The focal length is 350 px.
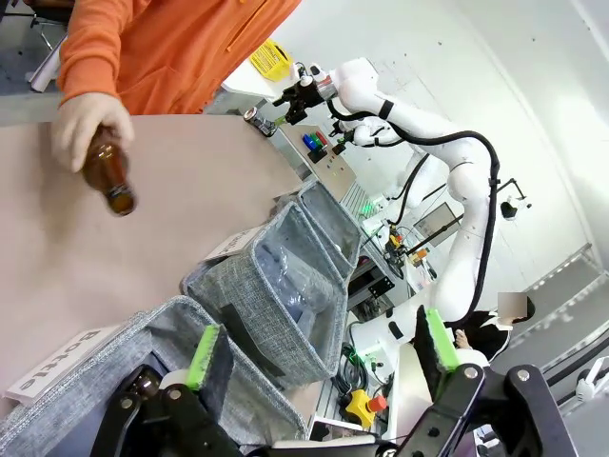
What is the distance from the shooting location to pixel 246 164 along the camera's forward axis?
2.822ft

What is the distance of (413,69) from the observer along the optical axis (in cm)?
296.6

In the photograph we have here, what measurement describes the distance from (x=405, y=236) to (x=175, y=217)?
2308mm

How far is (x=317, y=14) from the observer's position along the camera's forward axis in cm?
303.1

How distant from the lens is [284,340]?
426 millimetres

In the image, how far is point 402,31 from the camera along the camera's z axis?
2.85 meters

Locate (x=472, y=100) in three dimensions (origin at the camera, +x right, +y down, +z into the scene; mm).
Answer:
(1588, -1280, 2865)

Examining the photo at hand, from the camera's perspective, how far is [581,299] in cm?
260.1

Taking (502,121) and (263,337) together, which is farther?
(502,121)

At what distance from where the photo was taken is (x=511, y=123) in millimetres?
2792

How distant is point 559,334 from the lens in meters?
2.57

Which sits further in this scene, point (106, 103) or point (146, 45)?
point (146, 45)

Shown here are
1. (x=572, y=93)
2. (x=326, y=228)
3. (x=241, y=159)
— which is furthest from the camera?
(x=572, y=93)

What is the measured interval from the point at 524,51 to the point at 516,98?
2.231ft

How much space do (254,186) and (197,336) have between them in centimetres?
51.9

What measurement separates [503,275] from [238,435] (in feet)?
12.12

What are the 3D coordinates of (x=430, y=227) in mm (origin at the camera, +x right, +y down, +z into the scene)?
(984, -59, 2615)

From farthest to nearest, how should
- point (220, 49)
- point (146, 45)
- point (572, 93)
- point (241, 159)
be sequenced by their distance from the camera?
point (572, 93), point (241, 159), point (220, 49), point (146, 45)

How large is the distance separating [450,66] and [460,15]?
54.0cm

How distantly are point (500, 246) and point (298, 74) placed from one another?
10.217ft

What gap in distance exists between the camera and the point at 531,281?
10.582ft

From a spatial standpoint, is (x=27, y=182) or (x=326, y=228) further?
(x=326, y=228)

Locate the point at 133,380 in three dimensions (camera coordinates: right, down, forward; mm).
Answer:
(-169, 143, 288)
